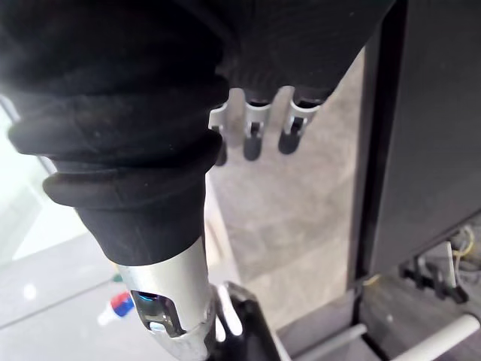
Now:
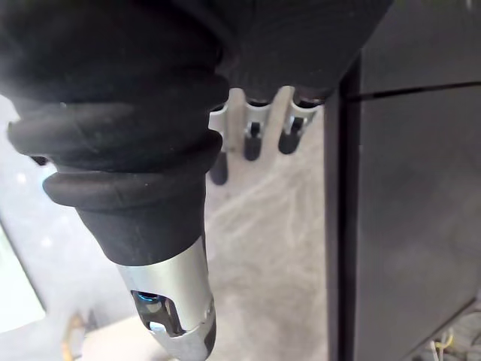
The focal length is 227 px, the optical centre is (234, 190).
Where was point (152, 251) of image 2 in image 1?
on the gripper
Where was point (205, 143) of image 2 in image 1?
on the gripper
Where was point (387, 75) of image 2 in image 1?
out of view
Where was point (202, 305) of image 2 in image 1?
on the gripper
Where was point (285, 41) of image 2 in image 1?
on the gripper
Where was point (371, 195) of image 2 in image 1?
[426, 36]
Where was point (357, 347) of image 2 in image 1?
[382, 220]
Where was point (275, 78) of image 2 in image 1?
on the gripper
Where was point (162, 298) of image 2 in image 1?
on the gripper
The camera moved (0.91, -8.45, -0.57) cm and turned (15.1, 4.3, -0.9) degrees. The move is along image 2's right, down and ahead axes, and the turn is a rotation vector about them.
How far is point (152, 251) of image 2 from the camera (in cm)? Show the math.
Same point in image 1: it moves with the camera, so can't triangulate
Depth ≈ 6.5 cm
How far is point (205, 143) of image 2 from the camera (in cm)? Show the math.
Same point in image 1: it moves with the camera, so can't triangulate
Depth ≈ 6.3 cm
